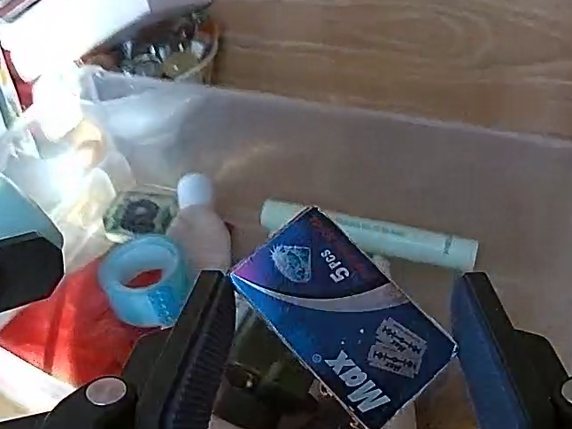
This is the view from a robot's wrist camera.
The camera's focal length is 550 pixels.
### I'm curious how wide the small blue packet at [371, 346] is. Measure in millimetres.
Approximately 26 millimetres.

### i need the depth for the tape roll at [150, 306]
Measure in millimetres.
Approximately 203 millimetres.

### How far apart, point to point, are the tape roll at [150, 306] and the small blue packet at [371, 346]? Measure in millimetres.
Approximately 126 millimetres.

